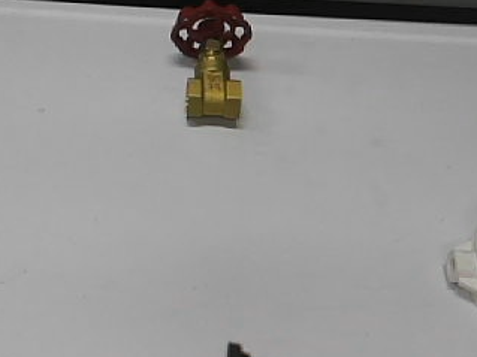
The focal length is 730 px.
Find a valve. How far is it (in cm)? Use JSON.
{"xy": [211, 33], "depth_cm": 48.0}
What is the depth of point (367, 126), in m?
0.479
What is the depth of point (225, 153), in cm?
45.1
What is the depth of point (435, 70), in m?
0.522
